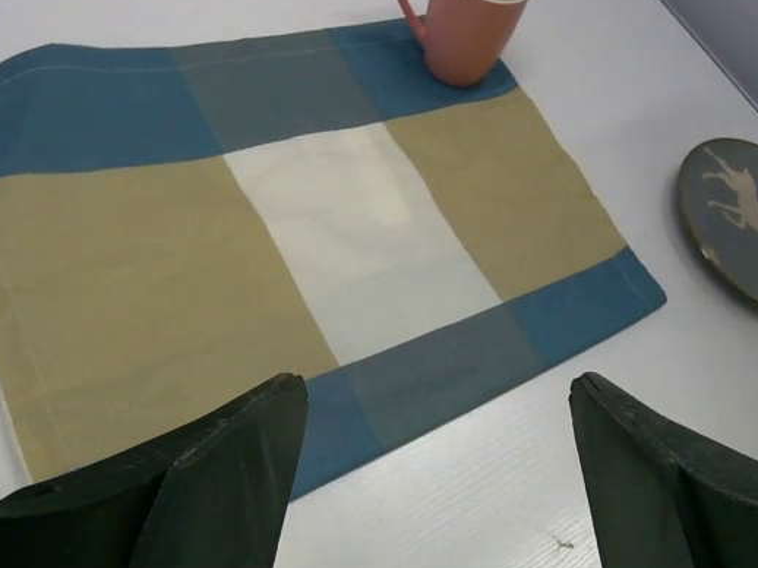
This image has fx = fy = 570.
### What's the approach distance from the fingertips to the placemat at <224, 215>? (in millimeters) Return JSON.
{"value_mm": 229}

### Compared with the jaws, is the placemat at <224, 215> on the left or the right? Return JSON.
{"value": "left"}

